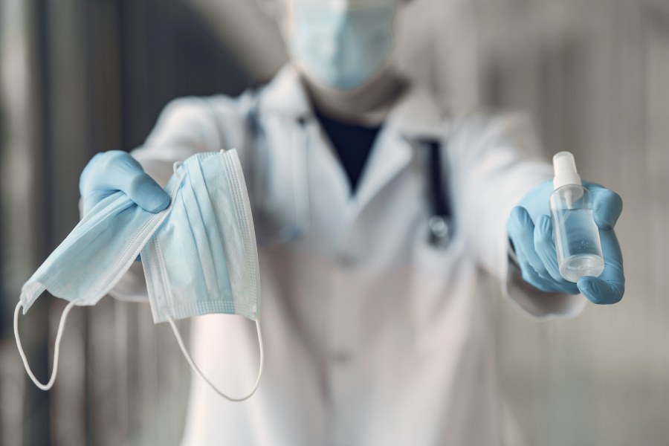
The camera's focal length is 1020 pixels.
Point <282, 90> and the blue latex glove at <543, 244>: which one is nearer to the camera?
the blue latex glove at <543, 244>
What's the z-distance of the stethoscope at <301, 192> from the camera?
1106 mm
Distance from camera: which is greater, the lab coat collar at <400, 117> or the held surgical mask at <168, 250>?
the lab coat collar
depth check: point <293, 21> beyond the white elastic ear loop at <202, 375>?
yes
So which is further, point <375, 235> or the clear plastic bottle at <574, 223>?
point <375, 235>
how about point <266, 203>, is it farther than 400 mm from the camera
yes
